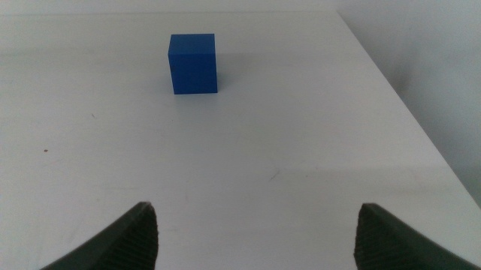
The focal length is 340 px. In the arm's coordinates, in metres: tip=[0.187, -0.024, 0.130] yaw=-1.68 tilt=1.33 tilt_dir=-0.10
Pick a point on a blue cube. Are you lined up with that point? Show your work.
Blue cube: pixel (193, 64)
Spot straight below the gripper: below the picture
Offset right in the picture ≈ -0.059 m
Offset up in the picture ≈ 0.270 m
Picture right, in the arm's axes = (cos(yaw), sin(yaw)) = (cos(-1.68), sin(-1.68)) = (-0.109, -0.994)
Picture up, in the arm's axes = (-sin(yaw), cos(yaw)) = (0.994, -0.109)
Move = offset right · picture right + offset up · picture up = -0.059 · (-0.109, -0.994) + 0.270 · (0.994, -0.109) = (0.275, 0.029) m
Target = tip + move = (0.187, -0.024) + (0.275, 0.029) = (0.462, 0.005) m
Distance to move = √(0.275² + 0.029²) = 0.277 m
Lined up (within 0.02 m)? 0.277 ≥ 0.02, so no
